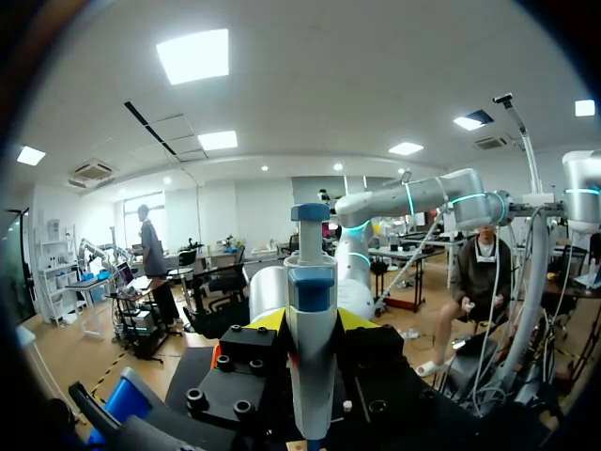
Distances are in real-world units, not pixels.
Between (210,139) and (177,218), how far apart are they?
2.952 metres

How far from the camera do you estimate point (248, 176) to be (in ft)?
15.484

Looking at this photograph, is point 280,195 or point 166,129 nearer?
point 166,129

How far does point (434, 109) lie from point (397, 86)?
85.1cm

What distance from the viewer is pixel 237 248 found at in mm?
3689

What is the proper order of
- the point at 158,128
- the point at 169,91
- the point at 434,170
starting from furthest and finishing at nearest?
the point at 434,170 → the point at 158,128 → the point at 169,91

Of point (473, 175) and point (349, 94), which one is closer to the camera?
point (473, 175)

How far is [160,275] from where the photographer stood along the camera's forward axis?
1.862m

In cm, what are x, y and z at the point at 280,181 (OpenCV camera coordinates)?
(-81.4, -146.5, 529.7)

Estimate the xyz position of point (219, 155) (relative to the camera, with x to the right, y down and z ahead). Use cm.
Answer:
(-171.7, -151.0, 328.1)

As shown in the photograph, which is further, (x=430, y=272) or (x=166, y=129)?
(x=430, y=272)

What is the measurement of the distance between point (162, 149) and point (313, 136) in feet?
8.453

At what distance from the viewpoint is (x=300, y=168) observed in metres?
4.723

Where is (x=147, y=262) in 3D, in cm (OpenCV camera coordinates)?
(-198.5, 33.5, 182.9)

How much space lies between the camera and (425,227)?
5108mm

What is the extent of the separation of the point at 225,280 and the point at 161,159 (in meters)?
2.543

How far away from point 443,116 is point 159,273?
4522 mm

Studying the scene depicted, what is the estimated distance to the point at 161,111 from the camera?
57.11 inches

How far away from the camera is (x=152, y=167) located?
2.864 metres

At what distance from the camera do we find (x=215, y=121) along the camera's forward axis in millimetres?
2097

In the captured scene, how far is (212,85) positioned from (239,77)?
28.9 centimetres

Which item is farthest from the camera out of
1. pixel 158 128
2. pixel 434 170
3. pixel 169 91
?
pixel 434 170

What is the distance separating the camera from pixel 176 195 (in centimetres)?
441.1
